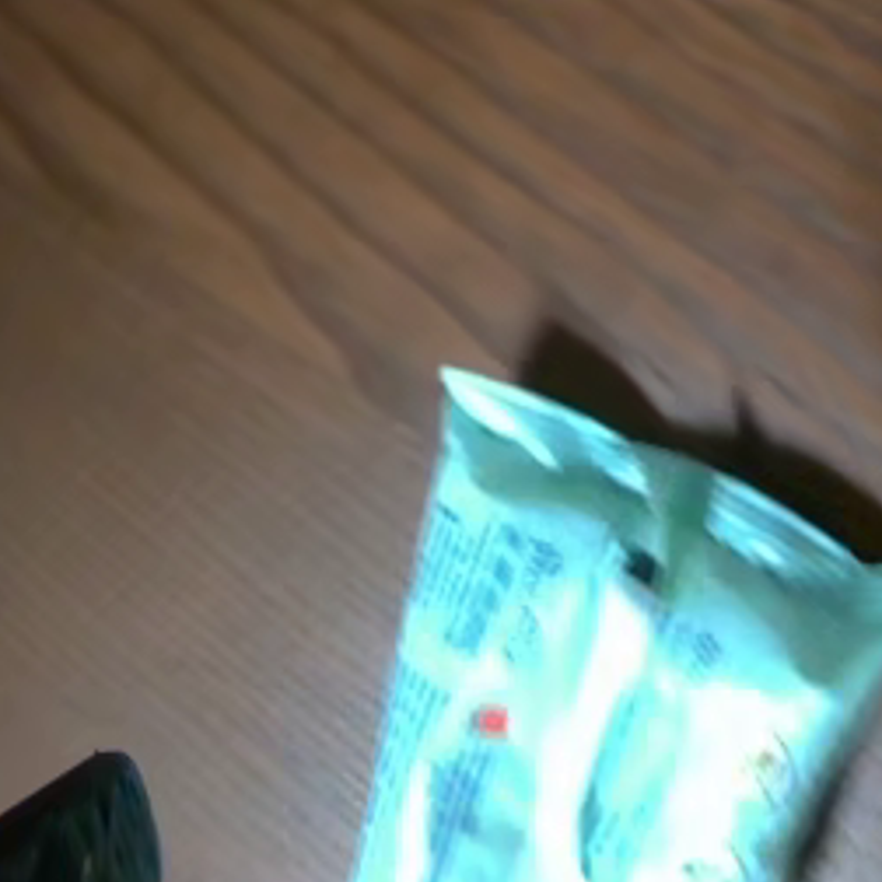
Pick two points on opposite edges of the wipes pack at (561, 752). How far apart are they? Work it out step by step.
Real size: about 6.7 cm
Edges: (390, 694), (801, 835)
Apparent size = sqrt((801 - 390)^2 + (835 - 694)^2) = 435 px
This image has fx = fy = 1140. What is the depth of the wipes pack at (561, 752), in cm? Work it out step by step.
Depth = focal length * real size / apparent size = 1140 * 6.7 / 435 = 17.6 cm
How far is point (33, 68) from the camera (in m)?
0.234
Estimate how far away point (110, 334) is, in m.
0.232
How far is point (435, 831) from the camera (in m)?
0.178
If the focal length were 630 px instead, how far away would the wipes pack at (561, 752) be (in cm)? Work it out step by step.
Depth = focal length * real size / apparent size = 630 * 6.7 / 435 = 9.7 cm
